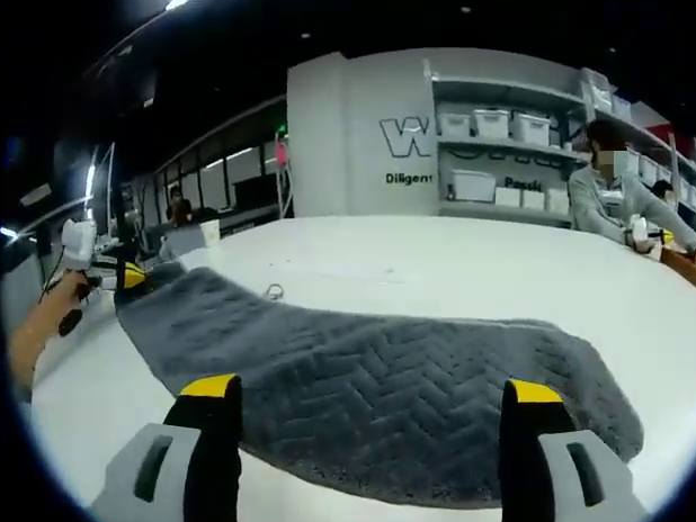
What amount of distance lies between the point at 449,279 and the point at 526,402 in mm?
276

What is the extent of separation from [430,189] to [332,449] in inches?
101.44

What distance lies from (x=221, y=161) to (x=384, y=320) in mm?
4717

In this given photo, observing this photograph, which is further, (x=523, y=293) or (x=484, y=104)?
(x=484, y=104)

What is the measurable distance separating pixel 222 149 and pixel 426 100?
3573 millimetres

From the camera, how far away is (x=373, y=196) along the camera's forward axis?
8.554ft

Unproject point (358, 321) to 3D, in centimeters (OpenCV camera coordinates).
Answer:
(1.0, 5.6, 21.5)

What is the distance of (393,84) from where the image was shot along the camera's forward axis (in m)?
2.079

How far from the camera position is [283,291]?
13.29 inches

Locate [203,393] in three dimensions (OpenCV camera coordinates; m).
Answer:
(-0.064, 0.056, 0.077)

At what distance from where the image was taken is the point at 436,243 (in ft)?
1.683

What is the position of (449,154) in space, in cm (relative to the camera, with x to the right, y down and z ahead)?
(103.1, -111.9, 213.2)

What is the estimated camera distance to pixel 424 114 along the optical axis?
2.101 metres

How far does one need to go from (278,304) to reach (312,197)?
101.58 inches

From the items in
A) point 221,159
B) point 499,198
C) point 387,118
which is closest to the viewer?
point 499,198

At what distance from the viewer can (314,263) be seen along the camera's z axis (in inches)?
17.62

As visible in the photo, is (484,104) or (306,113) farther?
(306,113)

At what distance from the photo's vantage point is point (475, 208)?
1.764m

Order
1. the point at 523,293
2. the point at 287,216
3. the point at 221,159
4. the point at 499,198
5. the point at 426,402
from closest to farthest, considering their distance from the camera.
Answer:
the point at 426,402, the point at 523,293, the point at 499,198, the point at 287,216, the point at 221,159

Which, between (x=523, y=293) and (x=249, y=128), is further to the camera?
(x=249, y=128)

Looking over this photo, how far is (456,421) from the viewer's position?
0.102m

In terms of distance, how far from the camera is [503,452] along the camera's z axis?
0.056m

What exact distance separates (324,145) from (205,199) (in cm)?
318.6
